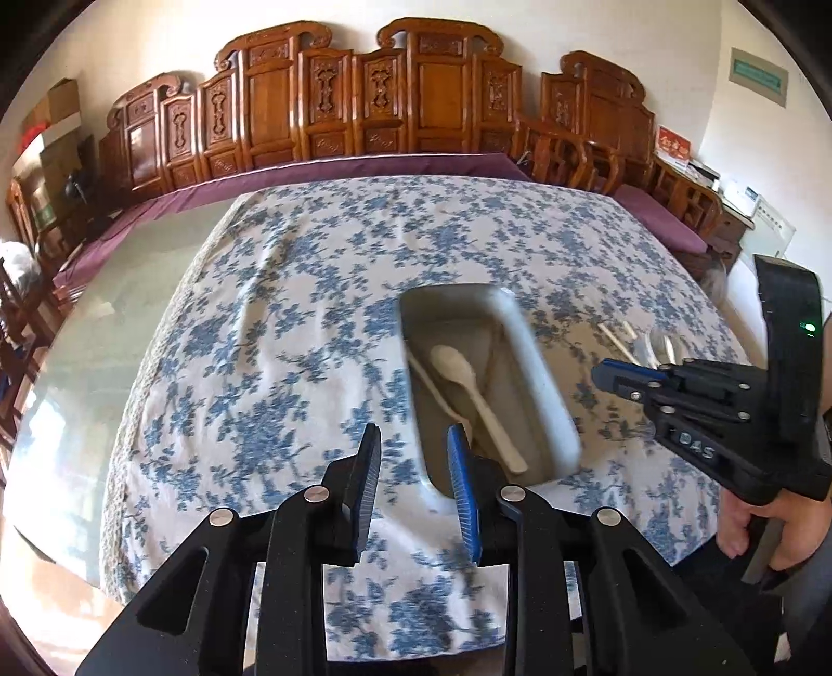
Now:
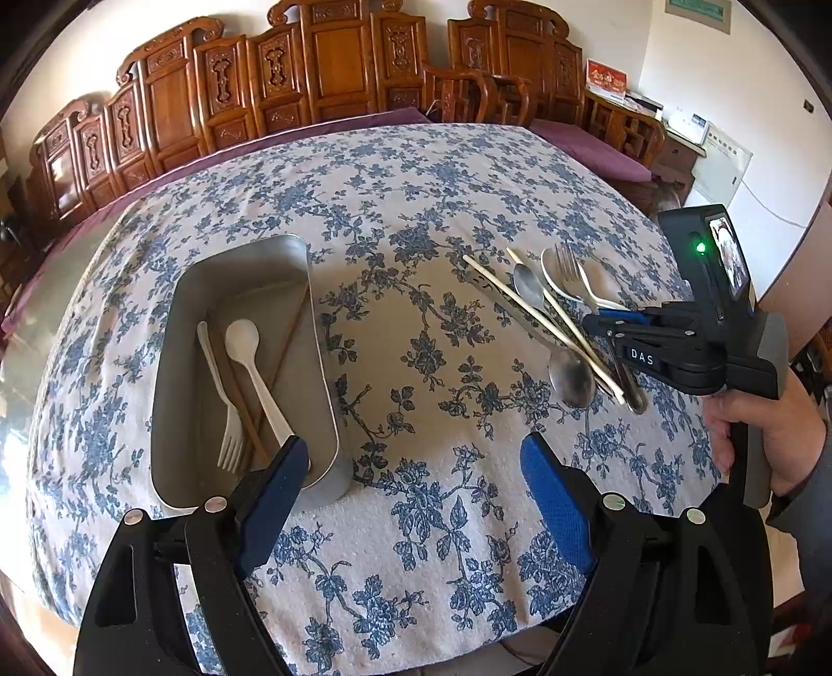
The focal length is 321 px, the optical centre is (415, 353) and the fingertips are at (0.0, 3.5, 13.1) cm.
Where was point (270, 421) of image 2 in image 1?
[497, 439]
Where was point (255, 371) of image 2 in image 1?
[476, 394]
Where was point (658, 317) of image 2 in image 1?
[729, 395]
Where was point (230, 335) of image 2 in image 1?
[441, 358]
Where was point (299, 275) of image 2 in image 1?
[489, 318]
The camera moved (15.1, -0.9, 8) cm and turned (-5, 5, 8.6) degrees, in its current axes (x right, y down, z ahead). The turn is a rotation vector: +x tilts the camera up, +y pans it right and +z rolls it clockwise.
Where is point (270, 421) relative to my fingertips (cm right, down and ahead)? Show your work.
In image 1: (497, 439)
Lens distortion: too large to triangulate
Estimated depth ≈ 19.9 cm
Right of the camera ≈ -9.9 cm
Down from the camera ≈ 4.6 cm
Offset = (right, down, depth) - fingertips = (-9.9, 4.6, 19.9) - (0.0, 3.5, 13.1) = (-9.9, 1.1, 6.8) cm
Between the fingers? no
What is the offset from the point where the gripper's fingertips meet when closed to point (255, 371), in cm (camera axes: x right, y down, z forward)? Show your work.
In image 1: (476, 394)
Lens distortion: too large to triangulate
Estimated depth ≈ 21.5 cm
Right of the camera ≈ -11.8 cm
Down from the camera ≈ 1.3 cm
Offset = (right, down, depth) - fingertips = (-11.8, 1.3, 21.5) - (0.0, 3.5, 13.1) = (-11.8, -2.2, 8.4) cm
Between the fingers? no
